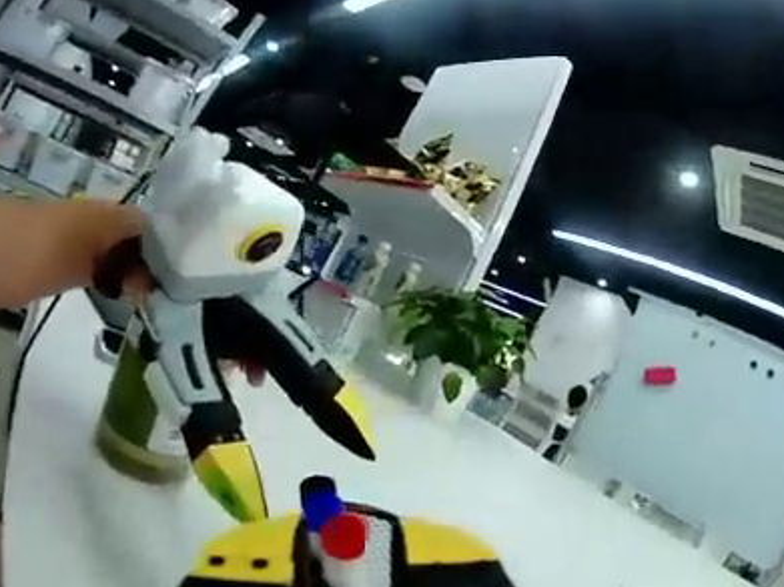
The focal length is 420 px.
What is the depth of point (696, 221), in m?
2.620
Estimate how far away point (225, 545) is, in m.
0.080
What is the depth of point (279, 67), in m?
4.039
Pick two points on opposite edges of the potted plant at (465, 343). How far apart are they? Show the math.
Real size: about 28.7 cm
Edge pixels: (414, 358), (526, 327)
Size in the image = sqrt((526 - 414)^2 + (358 - 327)^2) = 116 px
